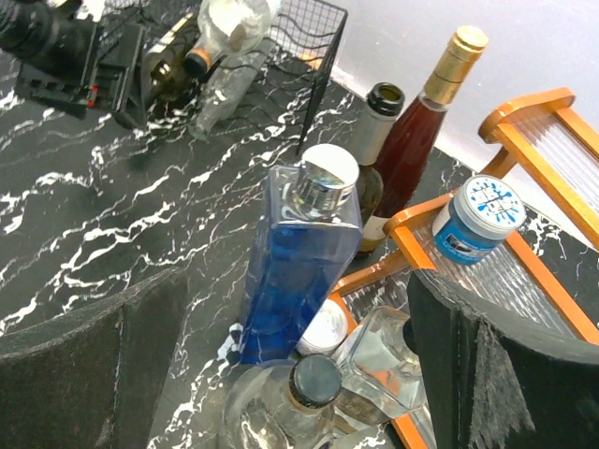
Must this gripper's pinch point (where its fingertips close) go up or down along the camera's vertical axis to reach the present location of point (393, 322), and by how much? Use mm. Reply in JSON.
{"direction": "down", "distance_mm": 51}

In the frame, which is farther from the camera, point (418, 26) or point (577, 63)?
point (418, 26)

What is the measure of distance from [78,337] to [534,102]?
35.6 centimetres

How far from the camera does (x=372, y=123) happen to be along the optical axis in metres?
0.324

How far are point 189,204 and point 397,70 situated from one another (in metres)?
0.448

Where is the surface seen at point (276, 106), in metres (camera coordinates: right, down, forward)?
(-0.039, -0.206, 0.712)

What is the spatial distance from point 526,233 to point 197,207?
53.5 cm

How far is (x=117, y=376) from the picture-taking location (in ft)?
0.321

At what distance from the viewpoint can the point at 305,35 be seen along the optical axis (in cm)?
79.1

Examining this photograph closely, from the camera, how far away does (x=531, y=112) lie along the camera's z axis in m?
0.329

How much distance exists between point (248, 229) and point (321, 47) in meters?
0.412

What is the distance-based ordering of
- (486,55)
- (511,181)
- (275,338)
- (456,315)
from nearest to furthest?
(456,315) → (275,338) → (486,55) → (511,181)

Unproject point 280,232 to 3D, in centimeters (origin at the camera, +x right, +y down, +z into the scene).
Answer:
(-1.1, 0.5, 25.0)

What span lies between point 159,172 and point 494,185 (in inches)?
17.26

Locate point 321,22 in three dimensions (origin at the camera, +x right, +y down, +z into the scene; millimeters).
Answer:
(42, -376, 757)

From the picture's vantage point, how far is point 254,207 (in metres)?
0.587

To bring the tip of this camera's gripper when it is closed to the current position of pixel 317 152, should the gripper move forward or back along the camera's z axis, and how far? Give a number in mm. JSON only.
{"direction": "forward", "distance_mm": 84}

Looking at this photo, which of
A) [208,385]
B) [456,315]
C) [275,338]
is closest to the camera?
[456,315]

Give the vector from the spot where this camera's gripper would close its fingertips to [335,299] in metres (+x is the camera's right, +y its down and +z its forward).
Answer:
(0.045, 0.074, 0.352)

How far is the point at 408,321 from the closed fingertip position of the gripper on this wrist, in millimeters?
149

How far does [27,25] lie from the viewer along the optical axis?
0.362 m

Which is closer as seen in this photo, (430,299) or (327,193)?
(430,299)

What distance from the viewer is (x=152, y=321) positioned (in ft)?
0.389

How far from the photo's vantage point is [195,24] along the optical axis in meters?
0.665

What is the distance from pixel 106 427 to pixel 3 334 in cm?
43.7

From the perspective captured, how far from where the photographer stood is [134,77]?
463 mm

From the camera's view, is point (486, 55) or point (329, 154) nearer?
point (329, 154)
